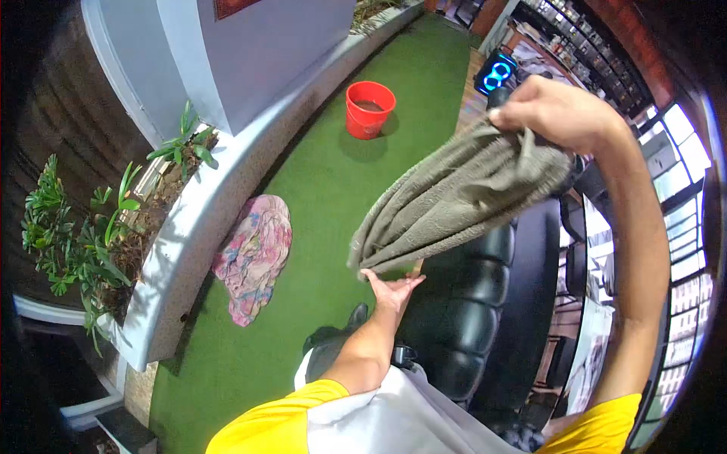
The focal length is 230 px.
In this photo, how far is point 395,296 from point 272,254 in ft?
3.079

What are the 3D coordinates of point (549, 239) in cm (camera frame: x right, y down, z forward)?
(122.5, 12.9, 119.9)

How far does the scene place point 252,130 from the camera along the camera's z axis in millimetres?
1054

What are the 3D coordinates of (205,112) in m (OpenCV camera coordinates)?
(-0.777, -0.524, 0.854)

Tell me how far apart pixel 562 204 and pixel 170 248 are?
2693mm

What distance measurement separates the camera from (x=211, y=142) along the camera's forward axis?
1048 millimetres

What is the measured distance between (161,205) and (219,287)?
1.940 feet

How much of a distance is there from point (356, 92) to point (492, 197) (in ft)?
4.831

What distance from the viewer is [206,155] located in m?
0.849

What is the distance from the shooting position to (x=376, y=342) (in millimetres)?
376

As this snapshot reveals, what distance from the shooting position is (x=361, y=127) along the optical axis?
1544mm

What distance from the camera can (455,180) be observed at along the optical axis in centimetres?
27.5

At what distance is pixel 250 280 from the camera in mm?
1181

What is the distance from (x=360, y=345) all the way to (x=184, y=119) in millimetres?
1108

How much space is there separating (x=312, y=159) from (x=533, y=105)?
156.5 centimetres

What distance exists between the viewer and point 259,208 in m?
1.359

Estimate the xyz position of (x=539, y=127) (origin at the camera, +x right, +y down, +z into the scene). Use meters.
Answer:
(0.145, -0.077, 0.142)

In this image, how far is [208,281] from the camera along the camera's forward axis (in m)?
1.146
